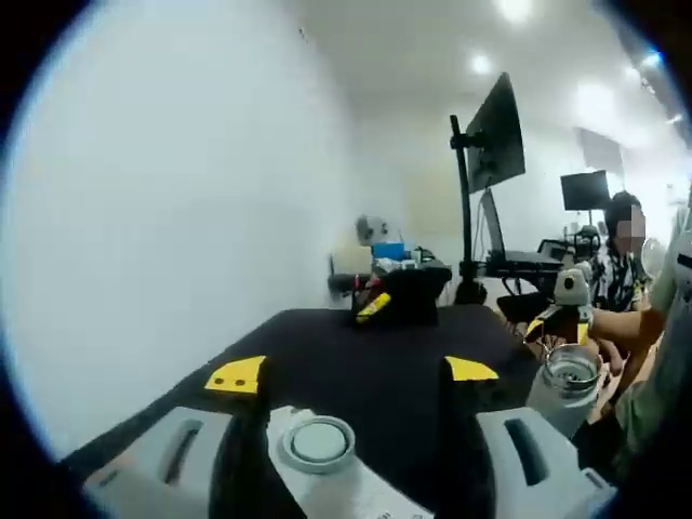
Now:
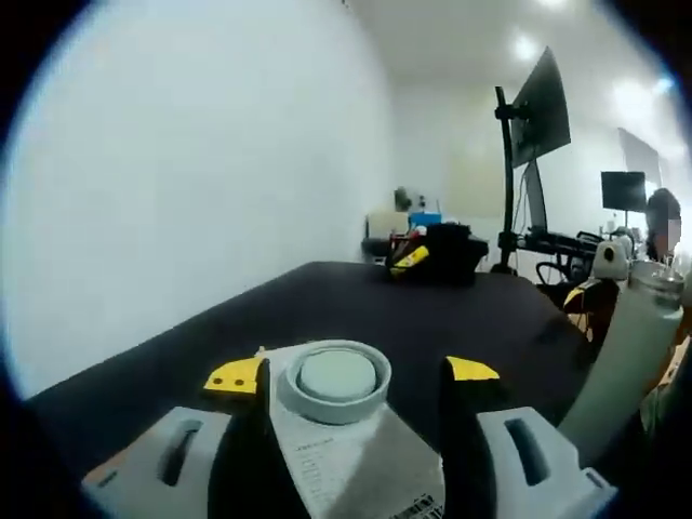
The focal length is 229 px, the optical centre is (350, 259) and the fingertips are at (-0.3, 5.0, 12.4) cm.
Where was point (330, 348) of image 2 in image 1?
[312, 421]
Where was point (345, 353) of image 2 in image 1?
[323, 424]
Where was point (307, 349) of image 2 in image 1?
[296, 422]
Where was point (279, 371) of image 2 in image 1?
[277, 438]
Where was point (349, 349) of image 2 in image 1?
[326, 422]
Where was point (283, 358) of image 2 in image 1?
[279, 427]
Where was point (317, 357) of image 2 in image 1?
[304, 428]
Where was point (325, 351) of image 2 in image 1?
[310, 424]
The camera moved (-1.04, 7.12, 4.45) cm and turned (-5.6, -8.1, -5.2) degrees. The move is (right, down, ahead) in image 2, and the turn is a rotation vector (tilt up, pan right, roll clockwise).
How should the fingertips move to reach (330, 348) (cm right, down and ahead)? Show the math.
Same point in image 1: (312, 421)
Lens distortion: too large to triangulate
Estimated depth ~ 14.0 cm
Right of the camera ~ -1.3 cm
Down from the camera ~ 5.8 cm
Offset = (right, down, depth) - fingertips = (-1.3, 5.8, 14.0) - (-0.3, 5.0, 12.4) = (-1.0, 0.8, 1.6) cm
Between the fingers? no
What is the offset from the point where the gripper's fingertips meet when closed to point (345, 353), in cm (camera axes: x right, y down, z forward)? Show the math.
Same point in image 1: (323, 424)
Lens distortion: too large to triangulate
Estimated depth ~ 13.5 cm
Right of the camera ~ -0.3 cm
Down from the camera ~ 5.9 cm
Offset = (right, down, depth) - fingertips = (-0.3, 5.9, 13.5) - (-0.3, 5.0, 12.4) = (0.0, 0.9, 1.1) cm
Between the fingers? maybe
